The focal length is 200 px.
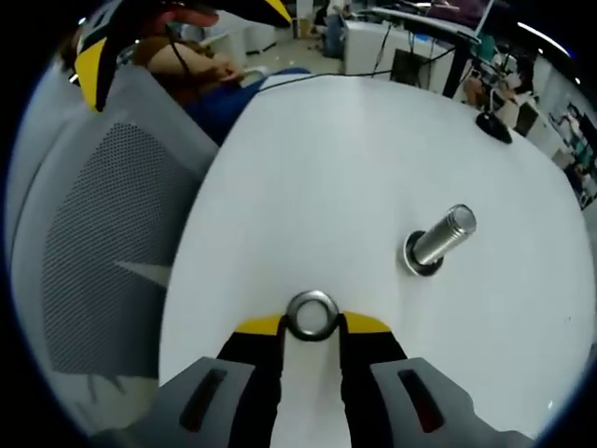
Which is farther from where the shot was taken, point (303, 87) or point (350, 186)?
point (303, 87)

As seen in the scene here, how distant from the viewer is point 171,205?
19.0 centimetres

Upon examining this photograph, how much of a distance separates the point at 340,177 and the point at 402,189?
6.1 cm

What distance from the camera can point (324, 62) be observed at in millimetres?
2309

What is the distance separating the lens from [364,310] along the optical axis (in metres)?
0.125

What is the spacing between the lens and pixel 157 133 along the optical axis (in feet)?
0.502

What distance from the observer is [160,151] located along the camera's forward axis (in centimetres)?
16.5

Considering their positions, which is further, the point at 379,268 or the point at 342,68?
the point at 342,68

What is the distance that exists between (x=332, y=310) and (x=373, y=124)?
0.721ft

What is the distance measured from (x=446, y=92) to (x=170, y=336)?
87.3cm

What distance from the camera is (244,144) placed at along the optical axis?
0.212 metres

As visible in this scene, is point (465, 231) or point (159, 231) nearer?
point (465, 231)

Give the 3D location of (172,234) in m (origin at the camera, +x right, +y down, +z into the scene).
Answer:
(-0.157, 0.008, 0.194)

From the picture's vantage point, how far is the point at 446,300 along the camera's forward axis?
120mm

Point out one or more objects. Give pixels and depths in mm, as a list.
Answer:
- washer (312, 299): 126 mm
- upright bolt (440, 239): 94 mm

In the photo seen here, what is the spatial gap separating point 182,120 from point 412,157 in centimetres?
26.4

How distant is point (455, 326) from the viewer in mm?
109

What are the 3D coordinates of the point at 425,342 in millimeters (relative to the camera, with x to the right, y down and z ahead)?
(89, 85, 108)
